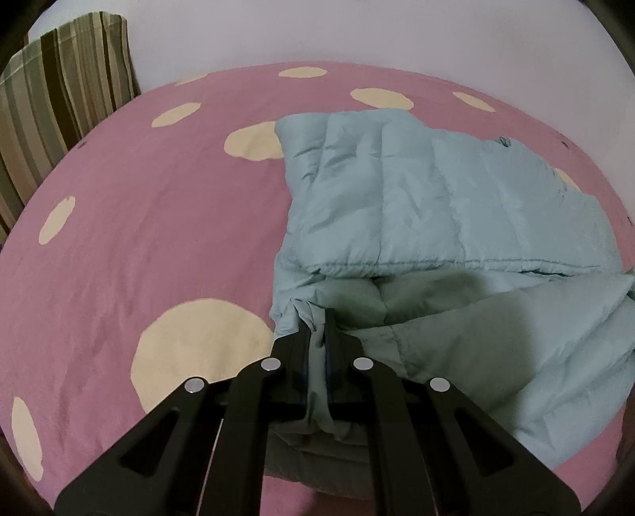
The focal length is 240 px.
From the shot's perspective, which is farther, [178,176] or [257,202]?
[178,176]

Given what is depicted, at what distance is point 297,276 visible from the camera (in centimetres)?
12.8

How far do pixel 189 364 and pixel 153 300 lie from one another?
5.7cm

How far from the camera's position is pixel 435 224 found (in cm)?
13.7

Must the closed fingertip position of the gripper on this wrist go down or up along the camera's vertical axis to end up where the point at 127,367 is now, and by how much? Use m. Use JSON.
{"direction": "down", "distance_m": 0.038}

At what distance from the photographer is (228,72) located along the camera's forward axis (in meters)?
0.501

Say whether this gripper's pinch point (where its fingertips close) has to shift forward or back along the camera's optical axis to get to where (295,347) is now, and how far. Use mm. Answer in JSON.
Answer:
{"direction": "back", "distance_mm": 42}

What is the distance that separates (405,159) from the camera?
0.577 feet

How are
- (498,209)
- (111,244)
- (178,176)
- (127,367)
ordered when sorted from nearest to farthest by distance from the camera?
1. (127,367)
2. (498,209)
3. (111,244)
4. (178,176)

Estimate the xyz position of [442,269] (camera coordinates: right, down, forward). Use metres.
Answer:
(0.071, 0.006, 0.123)

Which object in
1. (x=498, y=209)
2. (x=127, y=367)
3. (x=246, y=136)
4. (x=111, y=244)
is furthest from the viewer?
(x=246, y=136)

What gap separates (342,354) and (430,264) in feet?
0.245

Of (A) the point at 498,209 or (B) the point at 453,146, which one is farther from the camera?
(B) the point at 453,146

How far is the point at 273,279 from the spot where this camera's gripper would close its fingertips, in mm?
36

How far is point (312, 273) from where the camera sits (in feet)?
0.412

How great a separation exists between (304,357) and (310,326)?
0.023 metres

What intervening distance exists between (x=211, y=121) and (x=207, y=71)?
488mm

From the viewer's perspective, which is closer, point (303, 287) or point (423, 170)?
point (303, 287)

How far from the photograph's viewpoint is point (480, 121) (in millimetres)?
334

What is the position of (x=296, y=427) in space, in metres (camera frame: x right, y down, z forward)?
(-0.008, 0.064, 0.076)

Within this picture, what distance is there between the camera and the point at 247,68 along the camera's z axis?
506 mm

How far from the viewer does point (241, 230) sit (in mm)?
176

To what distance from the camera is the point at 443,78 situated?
472 mm

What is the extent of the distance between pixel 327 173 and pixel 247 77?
19.55 inches

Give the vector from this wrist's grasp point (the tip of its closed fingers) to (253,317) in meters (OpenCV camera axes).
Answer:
(-0.038, 0.000, 0.007)

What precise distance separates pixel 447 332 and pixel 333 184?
0.113m

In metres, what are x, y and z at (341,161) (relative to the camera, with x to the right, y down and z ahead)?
(0.018, -0.072, 0.170)
